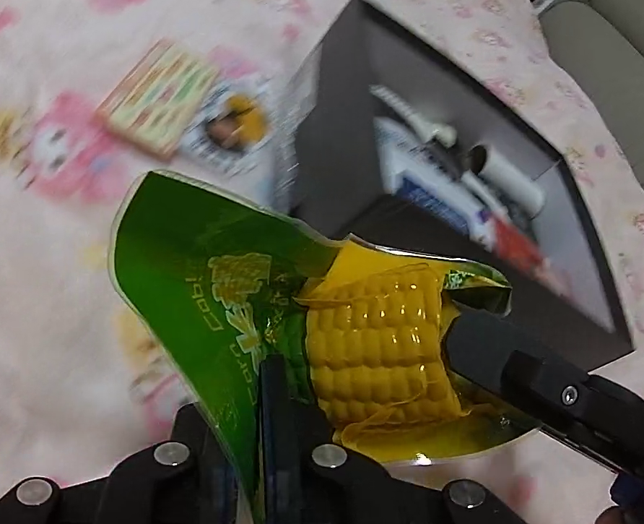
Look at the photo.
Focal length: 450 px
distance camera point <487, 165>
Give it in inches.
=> About 16 inches.
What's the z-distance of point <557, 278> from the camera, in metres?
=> About 0.41 metres.
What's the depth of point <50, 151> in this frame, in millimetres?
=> About 202 millimetres.
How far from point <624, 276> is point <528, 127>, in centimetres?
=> About 30 centimetres.
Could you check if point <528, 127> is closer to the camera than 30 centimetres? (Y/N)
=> N.
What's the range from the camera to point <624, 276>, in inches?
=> About 21 inches.
